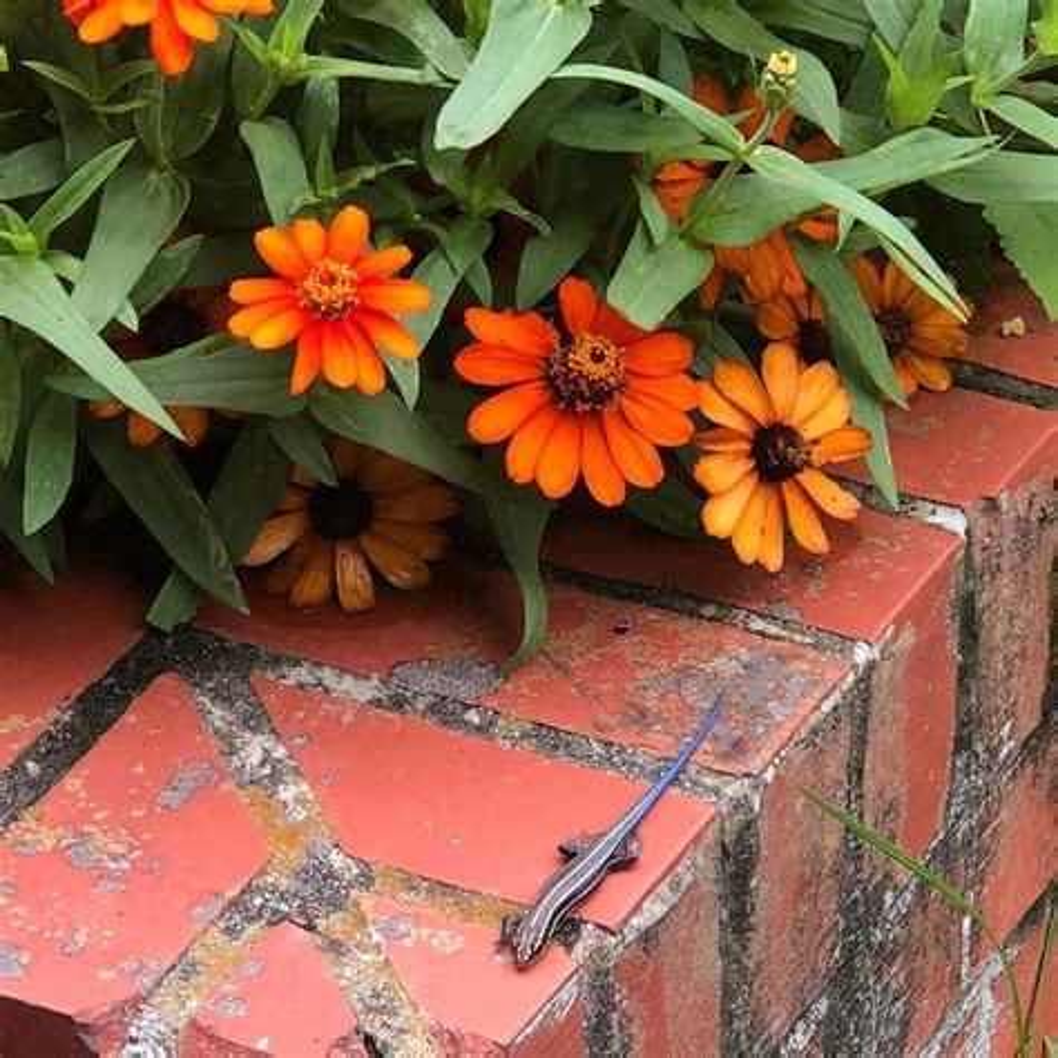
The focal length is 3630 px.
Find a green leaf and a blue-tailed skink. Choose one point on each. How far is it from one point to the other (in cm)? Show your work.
Green leaf: at (855, 353), depth ≈ 105.3 cm
Blue-tailed skink: at (592, 862), depth ≈ 92.4 cm
Gap in the image plane ≈ 15.7 cm
Depth gap = 105.3 − 92.4 = 12.9 cm
Distance = √(gap in the image plane² + depth gap²) = √(15.7² + 12.9²) = 20.3 cm
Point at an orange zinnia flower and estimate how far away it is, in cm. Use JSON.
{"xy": [579, 396], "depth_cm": 99.8}
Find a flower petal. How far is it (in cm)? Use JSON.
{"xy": [601, 465], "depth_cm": 99.7}
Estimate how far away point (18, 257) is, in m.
0.94
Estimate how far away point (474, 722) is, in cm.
98.8
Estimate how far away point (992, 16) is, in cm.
102.7
